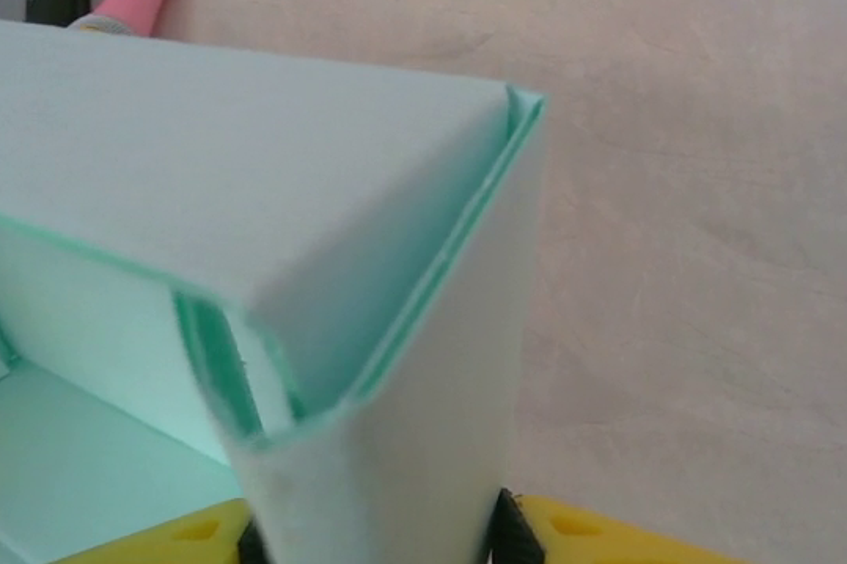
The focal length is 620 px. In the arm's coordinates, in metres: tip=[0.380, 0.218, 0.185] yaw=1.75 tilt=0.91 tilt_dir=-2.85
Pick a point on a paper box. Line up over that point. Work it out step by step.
Paper box: pixel (241, 266)
Going straight down, the gripper lands at: (384, 528)
Gap right in the picture ~ -0.002 m
Gap up in the picture ~ 0.015 m
Picture right, in the arm's axes = (cos(yaw), sin(yaw)) = (cos(1.75), sin(1.75)) = (-0.178, 0.984)
Picture up, in the arm's axes = (-sin(yaw), cos(yaw)) = (-0.984, -0.178)
Move = gap right * picture right + gap up * picture up = -0.002 * (-0.178, 0.984) + 0.015 * (-0.984, -0.178) = (-0.014, -0.005) m
New position = tip + move = (0.380, 0.218) + (-0.014, -0.005) = (0.366, 0.213) m
Length of the move = sqrt((-0.014)**2 + (-0.005)**2) = 0.015 m
Lined up to begin with (within 0.02 m)? 0.015 < 0.02, so yes
